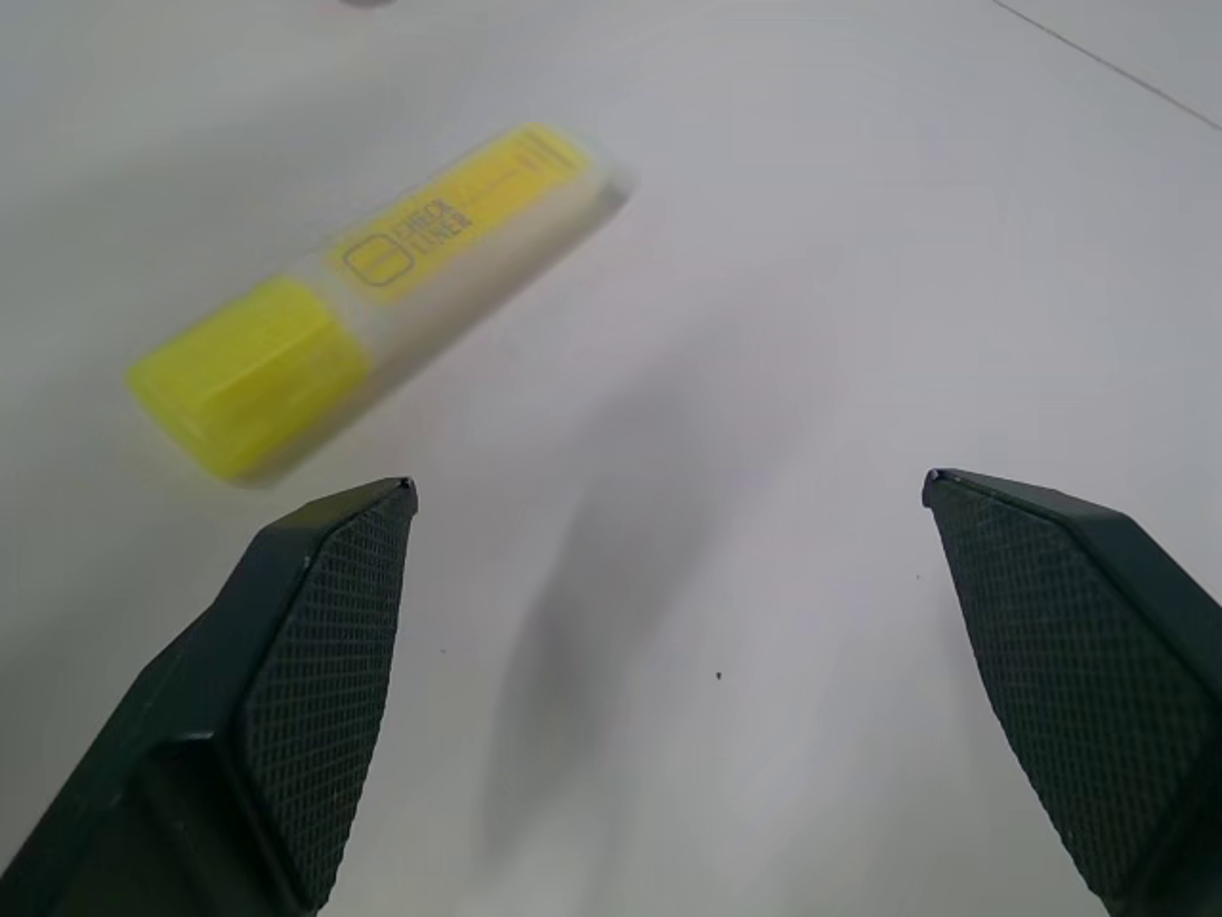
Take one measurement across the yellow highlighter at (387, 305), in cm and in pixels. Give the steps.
Physical size ≈ 2.9 cm
Edge pixels: (342, 234), (420, 356)
Apparent size = √((420 − 342)² + (356 − 234)²) = 145 px
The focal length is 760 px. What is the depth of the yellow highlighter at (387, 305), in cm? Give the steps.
Distance from the camera = focal length × physical size ÷ apparent size = 760 × 2.9 ÷ 145 = 15.2 cm
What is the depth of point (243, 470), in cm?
13.2
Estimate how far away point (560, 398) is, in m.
0.15
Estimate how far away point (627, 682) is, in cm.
12.5
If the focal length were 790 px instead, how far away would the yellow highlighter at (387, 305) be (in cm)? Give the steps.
Distance from the camera = focal length × physical size ÷ apparent size = 790 × 2.9 ÷ 145 = 15.8 cm
